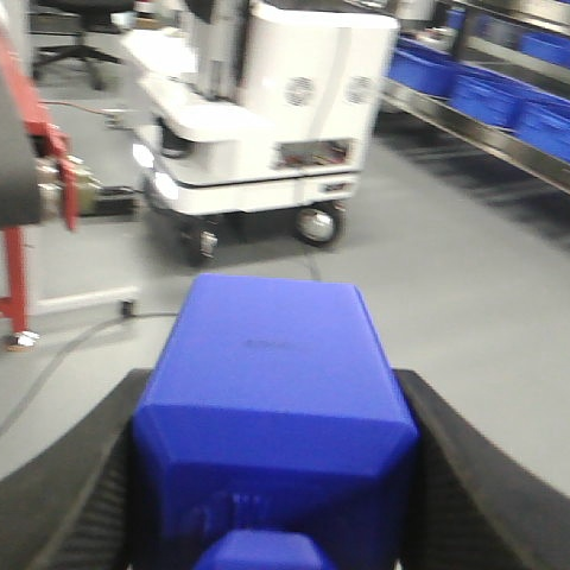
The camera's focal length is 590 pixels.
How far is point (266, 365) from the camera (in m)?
0.105
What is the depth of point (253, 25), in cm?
166.5
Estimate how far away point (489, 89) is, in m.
2.644
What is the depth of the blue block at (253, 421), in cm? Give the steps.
Physical size ≈ 4.5 cm
Edge pixels: (132, 421), (415, 421)
Size in the image = 415 − 132 = 283 px
Distance from the camera = focal length × physical size ÷ size in the image = 590 × 4.5 ÷ 283 = 9.4 cm
